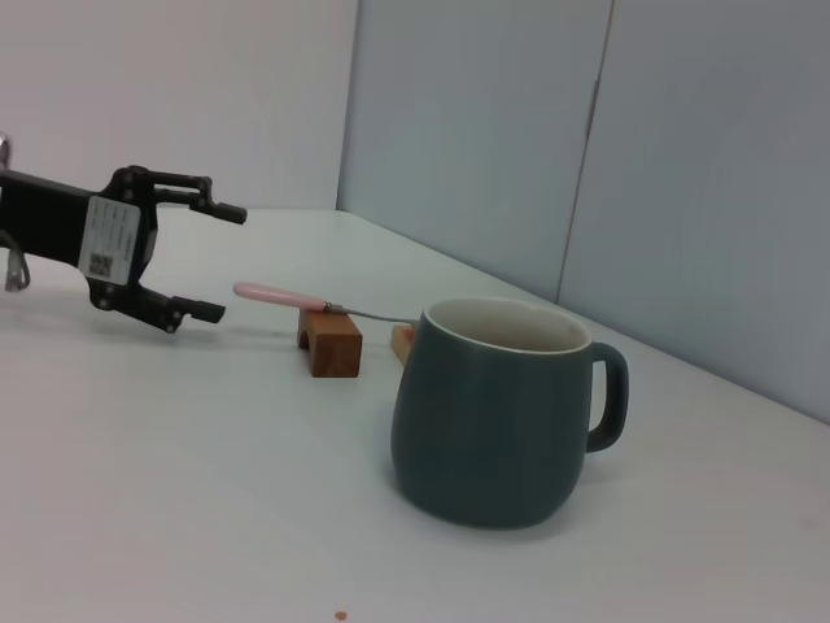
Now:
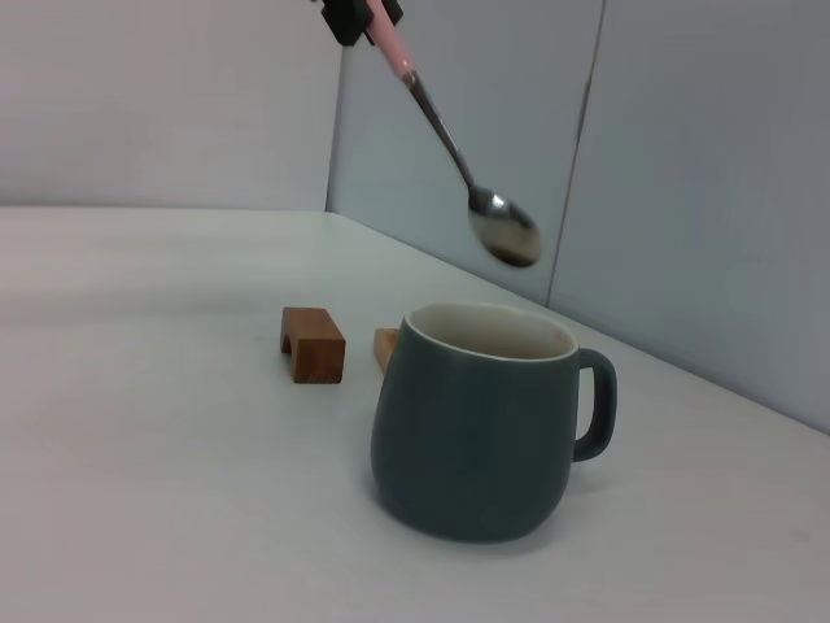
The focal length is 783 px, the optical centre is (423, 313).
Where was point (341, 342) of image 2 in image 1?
[358, 337]
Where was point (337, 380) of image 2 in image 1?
[354, 374]
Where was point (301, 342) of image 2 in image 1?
[319, 337]
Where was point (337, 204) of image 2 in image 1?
[348, 203]
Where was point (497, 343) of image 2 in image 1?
[512, 337]
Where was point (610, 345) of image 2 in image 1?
[619, 340]
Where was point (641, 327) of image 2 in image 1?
[650, 323]
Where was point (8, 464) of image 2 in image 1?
[41, 453]
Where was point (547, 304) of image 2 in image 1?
[557, 301]
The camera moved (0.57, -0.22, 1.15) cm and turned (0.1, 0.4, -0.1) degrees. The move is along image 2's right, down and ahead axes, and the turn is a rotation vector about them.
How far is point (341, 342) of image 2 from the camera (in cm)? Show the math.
Same point in image 1: (358, 337)
Lens distortion: small
Without the rotation = (358, 337) rotated by (-0.1, -0.4, 0.1) degrees = (352, 338)
Disparity in x = 352 - 341 = 11 px
Pixels from centre = 352 - 423 = -71 px
Depth = (focal length * move right - pixels from centre * move ahead) / disparity = (783 * 0.57 - (-71) * 1.15) / 11 = (446.31 - (-81.65)) / 11 = 527.96 / 11 = 48.0 cm
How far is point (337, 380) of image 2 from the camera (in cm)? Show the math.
Same point in image 1: (354, 374)
Lens distortion: small
Without the rotation = (354, 374) rotated by (-0.1, -0.4, 0.1) degrees = (348, 375)
Disparity in x = 348 - 337 = 11 px
Pixels from centre = 348 - 423 = -75 px
Depth = (focal length * move right - pixels from centre * move ahead) / disparity = (783 * 0.57 - (-75) * 1.15) / 11 = (446.31 - (-86.25)) / 11 = 532.56 / 11 = 48.4 cm
